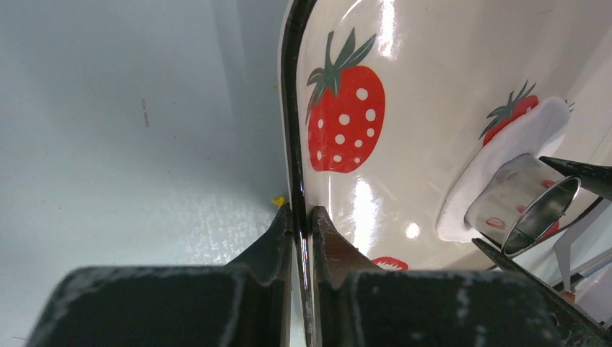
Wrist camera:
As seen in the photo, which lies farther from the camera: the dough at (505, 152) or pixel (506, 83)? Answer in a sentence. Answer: Of the dough at (505, 152) and pixel (506, 83), the one farther from the camera is the dough at (505, 152).
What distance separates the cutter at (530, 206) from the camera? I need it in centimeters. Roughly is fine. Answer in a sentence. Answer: The cutter at (530, 206) has a depth from the camera of 19 centimeters.
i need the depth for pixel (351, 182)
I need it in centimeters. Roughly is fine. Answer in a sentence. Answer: Relative to the camera, pixel (351, 182) sits at a depth of 16 centimeters.
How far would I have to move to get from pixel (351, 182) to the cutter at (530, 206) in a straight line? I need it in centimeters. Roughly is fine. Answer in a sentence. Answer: The distance separating pixel (351, 182) and the cutter at (530, 206) is roughly 12 centimeters.
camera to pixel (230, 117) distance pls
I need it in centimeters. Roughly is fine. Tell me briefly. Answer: The distance from the camera to pixel (230, 117) is 11 centimeters.
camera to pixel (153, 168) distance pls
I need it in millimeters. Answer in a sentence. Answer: The estimated depth of pixel (153, 168) from the camera is 109 millimeters.
